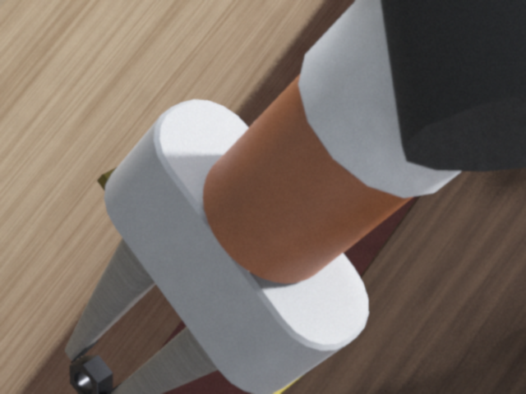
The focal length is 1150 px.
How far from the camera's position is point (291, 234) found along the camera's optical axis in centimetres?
39.1

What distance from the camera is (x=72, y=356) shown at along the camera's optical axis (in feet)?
1.78

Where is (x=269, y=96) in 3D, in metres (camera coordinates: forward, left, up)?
(1.282, -0.007, 0.112)

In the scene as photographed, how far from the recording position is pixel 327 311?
16.75 inches

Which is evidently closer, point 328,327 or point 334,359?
point 328,327

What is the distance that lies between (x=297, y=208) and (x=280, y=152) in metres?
0.02

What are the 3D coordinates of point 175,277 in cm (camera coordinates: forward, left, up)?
(44.0, 3.3, -3.1)

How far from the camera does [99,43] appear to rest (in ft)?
2.26

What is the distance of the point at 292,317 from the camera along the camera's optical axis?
0.41 metres

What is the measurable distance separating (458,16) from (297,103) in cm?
8.7

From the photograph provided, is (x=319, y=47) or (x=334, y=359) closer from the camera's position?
(x=319, y=47)

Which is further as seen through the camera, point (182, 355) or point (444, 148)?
point (182, 355)

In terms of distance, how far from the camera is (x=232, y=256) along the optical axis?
1.344 feet

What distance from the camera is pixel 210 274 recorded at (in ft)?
1.40

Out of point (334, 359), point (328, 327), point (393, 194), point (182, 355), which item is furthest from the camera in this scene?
point (334, 359)

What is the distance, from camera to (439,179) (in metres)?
0.36

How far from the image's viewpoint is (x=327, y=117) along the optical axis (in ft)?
1.16

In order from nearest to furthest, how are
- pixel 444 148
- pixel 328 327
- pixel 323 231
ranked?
pixel 444 148 → pixel 323 231 → pixel 328 327

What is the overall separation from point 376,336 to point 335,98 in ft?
1.96

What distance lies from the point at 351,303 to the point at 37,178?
363mm

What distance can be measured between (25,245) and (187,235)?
1.361 feet

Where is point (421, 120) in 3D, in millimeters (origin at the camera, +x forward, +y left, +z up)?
(303, -42, 20)

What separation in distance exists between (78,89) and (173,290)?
0.29m
